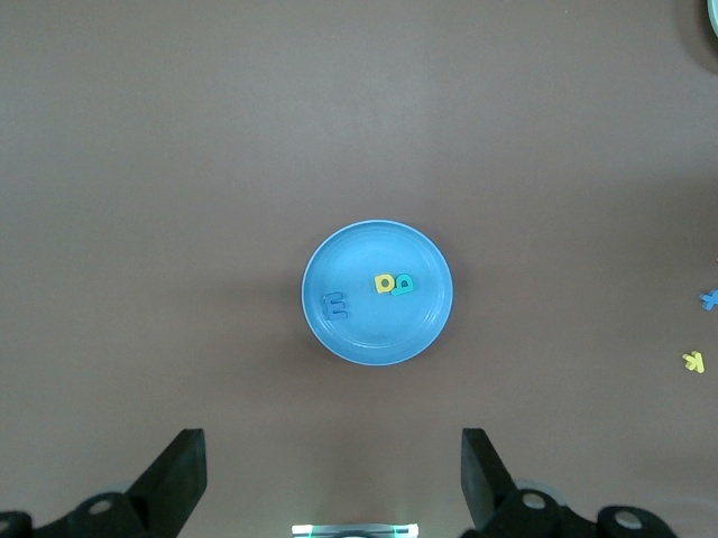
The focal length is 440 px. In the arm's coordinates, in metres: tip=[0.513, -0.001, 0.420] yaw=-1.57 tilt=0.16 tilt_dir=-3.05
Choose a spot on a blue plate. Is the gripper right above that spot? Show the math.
Blue plate: pixel (377, 288)
Where the gripper would land: (349, 244)
Error right in the image ≈ 0.036 m
Error up in the image ≈ -0.061 m
Image right, in the arm's axes = (cos(yaw), sin(yaw)) = (cos(-1.57), sin(-1.57)) = (0.001, -1.000)
Image up, in the arm's axes = (-sin(yaw), cos(yaw)) = (1.000, 0.001)
Move = error right × image right + error up × image up = 0.036 × (0.001, -1.000) + (-0.061) × (1.000, 0.001) = (-0.061, -0.036) m
New position = tip + move = (0.513, -0.001) + (-0.061, -0.036) = (0.452, -0.037) m
Length of the move = √((-0.061)² + (-0.036)²) = 0.071 m
Lined up (within 0.02 m)? 0.071 ≥ 0.02, so no
